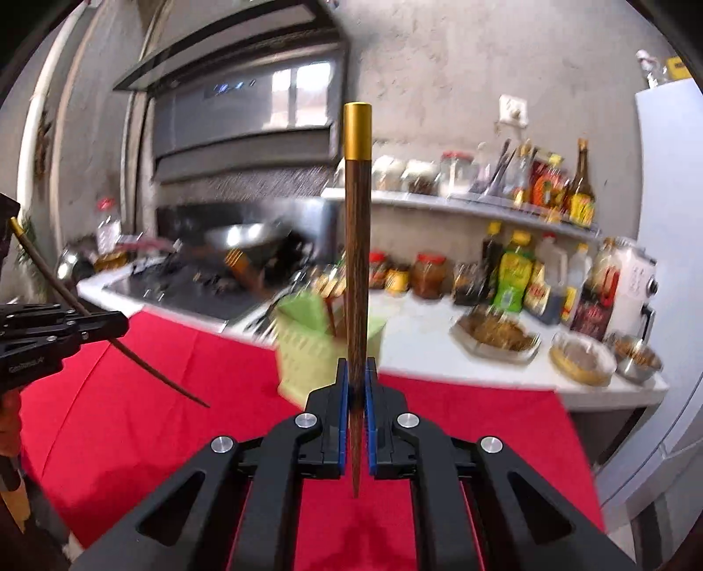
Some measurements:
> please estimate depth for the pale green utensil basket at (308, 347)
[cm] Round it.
Depth: 33 centimetres.
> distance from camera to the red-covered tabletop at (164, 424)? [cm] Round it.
Looks like 29 centimetres.
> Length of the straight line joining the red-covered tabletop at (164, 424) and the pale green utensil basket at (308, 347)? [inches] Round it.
10 inches or so.
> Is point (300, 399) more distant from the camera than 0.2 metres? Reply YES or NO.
YES.
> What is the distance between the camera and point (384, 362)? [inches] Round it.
Point (384, 362) sits about 19 inches away.
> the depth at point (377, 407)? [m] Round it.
It's roughly 0.09 metres from the lens.
